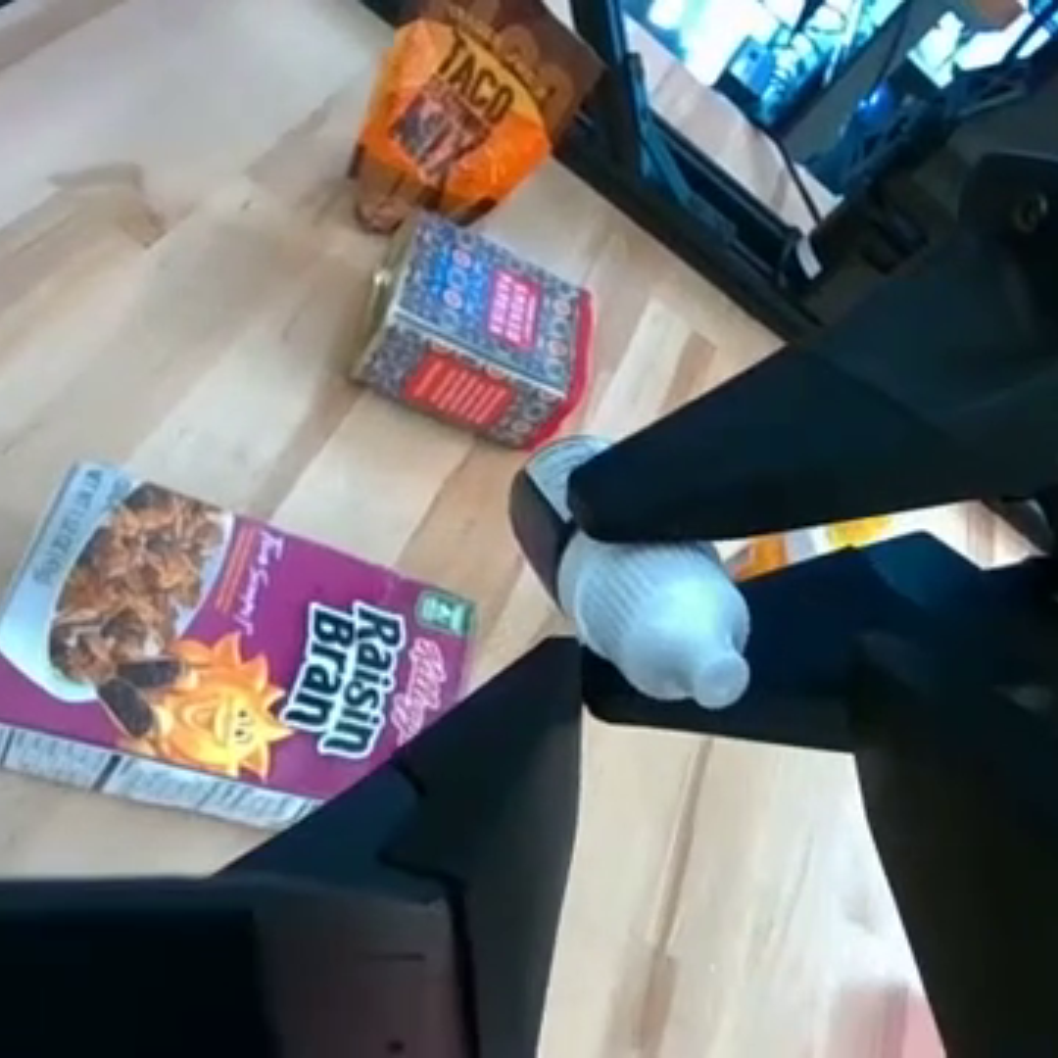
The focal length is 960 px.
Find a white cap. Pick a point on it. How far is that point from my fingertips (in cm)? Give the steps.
Where the fingertips would meet: at (736, 688), depth ~ 10.9 cm
White cap: at (656, 606), depth ~ 9.6 cm
Ahead = object depth - fingertip depth = 9.6 - 10.9 = -1.3 cm
Right of the fingertips ~ -0.9 cm
Down from the fingertips ~ -1.0 cm
Total distance = sqrt(ahead**2 + right**2 + down**2) = sqrt((-1.3)**2 + (-0.9)**2 + (-1.0)**2) = 1.9 cm
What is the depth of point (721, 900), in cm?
35.6
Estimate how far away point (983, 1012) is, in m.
0.076
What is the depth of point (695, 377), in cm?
49.5
